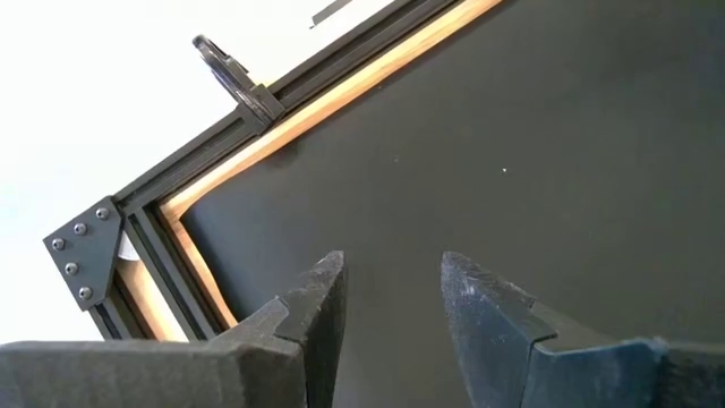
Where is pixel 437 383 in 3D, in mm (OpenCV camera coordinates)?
(50, 120, 249)

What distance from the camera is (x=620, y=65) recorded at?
241 millimetres

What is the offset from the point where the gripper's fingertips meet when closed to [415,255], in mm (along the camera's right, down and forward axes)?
(24, 14, 143)

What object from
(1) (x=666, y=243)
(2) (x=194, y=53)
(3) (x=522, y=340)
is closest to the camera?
(3) (x=522, y=340)

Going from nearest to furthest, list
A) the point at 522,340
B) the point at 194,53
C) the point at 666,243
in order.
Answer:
the point at 522,340 → the point at 666,243 → the point at 194,53

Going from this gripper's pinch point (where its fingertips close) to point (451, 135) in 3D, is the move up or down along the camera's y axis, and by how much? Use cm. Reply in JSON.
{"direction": "up", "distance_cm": 6.8}

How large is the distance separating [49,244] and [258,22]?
22.2 cm

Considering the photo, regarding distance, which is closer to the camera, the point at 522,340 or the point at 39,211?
the point at 522,340

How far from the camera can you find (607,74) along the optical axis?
242 millimetres

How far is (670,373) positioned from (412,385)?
23.8 centimetres

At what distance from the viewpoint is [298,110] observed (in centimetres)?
25.9

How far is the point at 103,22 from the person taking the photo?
0.911ft

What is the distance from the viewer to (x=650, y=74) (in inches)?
9.40

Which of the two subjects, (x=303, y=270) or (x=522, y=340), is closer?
(x=522, y=340)

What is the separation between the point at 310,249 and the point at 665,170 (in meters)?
0.242

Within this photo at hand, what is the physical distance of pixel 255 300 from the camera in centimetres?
26.3

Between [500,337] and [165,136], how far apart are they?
268 millimetres

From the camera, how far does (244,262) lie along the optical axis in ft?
0.867

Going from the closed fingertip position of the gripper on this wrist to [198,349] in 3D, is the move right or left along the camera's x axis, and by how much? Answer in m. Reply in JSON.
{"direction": "left", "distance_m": 0.026}

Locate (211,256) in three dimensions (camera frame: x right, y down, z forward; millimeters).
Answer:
(-112, 36, 266)

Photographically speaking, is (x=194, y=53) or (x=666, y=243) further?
(x=194, y=53)

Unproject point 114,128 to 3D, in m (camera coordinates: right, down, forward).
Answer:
(-0.187, -0.059, 0.272)

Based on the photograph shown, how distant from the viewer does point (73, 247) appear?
26.0 centimetres

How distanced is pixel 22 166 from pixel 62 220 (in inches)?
2.36

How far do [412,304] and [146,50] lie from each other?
270 mm

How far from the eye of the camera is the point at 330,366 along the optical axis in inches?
3.08

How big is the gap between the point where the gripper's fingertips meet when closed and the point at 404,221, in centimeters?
14.6
